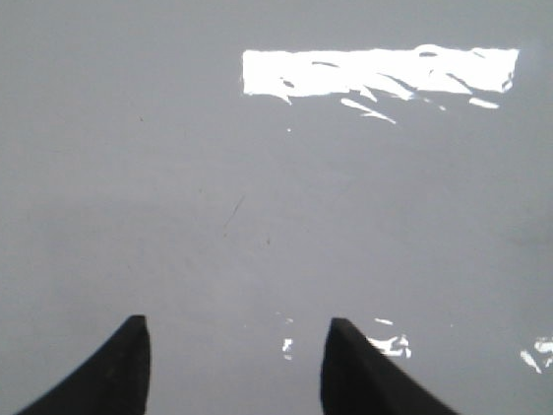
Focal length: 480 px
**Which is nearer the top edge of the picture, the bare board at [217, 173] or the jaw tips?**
The bare board at [217, 173] is nearer the top of the picture than the jaw tips.

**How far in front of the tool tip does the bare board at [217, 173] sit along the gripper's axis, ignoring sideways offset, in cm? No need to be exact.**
The bare board at [217, 173]: 11 cm.

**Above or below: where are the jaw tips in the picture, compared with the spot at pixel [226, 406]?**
The jaw tips appear above the spot at pixel [226, 406] in the picture.

